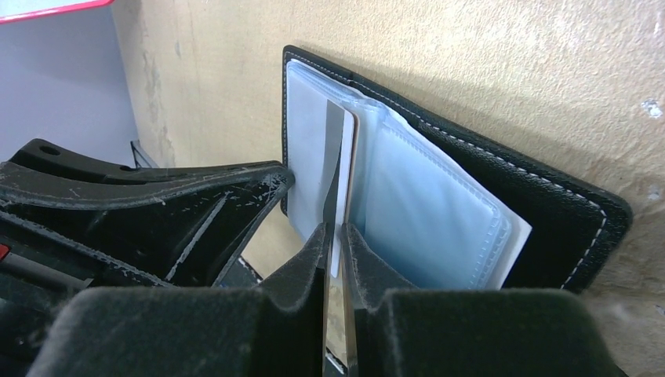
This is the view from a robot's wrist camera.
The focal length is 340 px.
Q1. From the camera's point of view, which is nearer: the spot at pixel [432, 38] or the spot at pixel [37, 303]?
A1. the spot at pixel [432, 38]

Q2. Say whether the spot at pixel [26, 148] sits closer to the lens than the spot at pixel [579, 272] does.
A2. nope

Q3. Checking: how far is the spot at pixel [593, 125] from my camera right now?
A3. about 0.084 meters

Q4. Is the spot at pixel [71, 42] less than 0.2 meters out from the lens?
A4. nope

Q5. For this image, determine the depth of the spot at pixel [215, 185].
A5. about 0.162 meters

